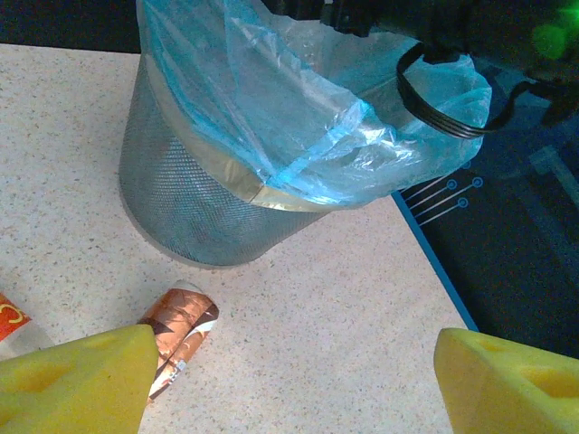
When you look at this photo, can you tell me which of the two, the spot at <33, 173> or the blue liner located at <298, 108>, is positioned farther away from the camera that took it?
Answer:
the spot at <33, 173>
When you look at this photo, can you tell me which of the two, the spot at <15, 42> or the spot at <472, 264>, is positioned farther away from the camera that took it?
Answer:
the spot at <472, 264>
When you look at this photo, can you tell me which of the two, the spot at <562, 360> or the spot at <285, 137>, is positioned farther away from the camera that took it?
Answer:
the spot at <285, 137>
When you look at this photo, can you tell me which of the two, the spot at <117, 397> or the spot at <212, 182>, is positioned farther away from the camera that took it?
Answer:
the spot at <212, 182>
